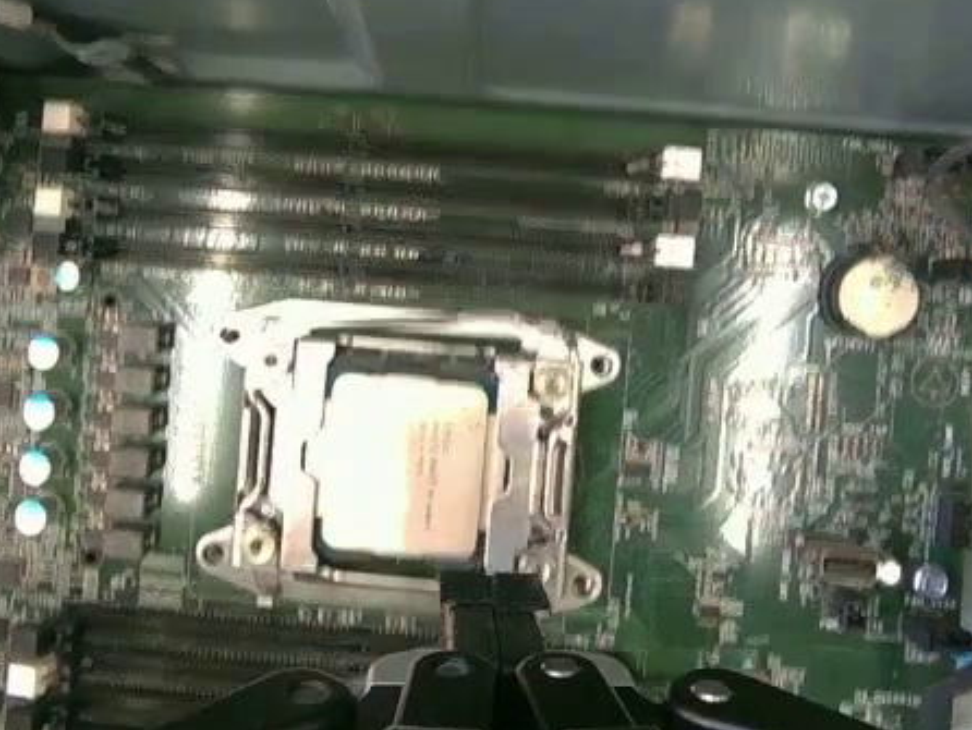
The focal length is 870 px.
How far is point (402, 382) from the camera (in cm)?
21.3
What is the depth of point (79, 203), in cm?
21.0
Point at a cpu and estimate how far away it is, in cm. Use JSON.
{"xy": [402, 460], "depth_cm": 21.3}
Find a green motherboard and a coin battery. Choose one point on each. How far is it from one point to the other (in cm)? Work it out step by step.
Green motherboard: pixel (768, 423), depth ≈ 21.9 cm
Coin battery: pixel (875, 293), depth ≈ 21.3 cm
Gap across the image ≈ 4.1 cm
Depth gap = 21.9 − 21.3 = 0.6 cm
Total distance = √(gap across the image² + depth gap²) = √(4.1² + 0.6²) = 4.1 cm
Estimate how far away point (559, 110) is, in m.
0.217
